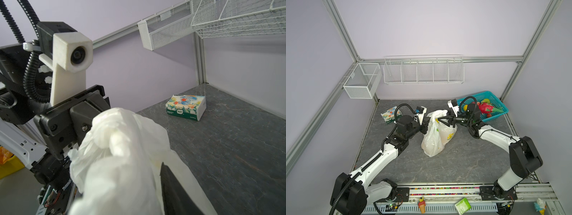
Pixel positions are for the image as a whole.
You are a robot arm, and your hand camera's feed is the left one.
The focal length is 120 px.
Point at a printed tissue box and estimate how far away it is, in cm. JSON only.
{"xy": [186, 107], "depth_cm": 48.1}
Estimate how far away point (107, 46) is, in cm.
57.7
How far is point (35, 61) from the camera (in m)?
0.142
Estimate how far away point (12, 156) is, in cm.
60.9
